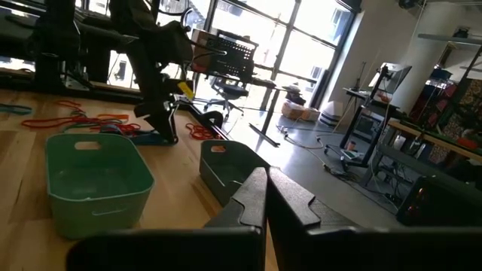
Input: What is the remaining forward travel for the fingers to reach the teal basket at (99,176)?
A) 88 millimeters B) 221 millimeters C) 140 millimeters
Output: B
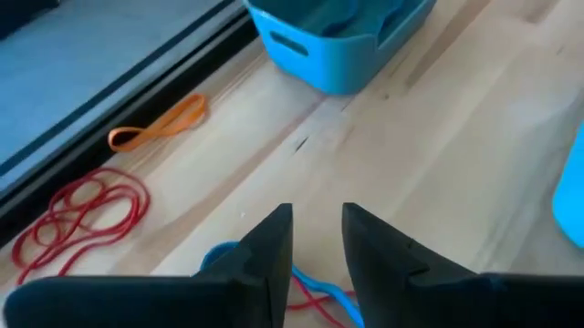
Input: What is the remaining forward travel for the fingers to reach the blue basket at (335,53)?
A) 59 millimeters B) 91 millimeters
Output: B
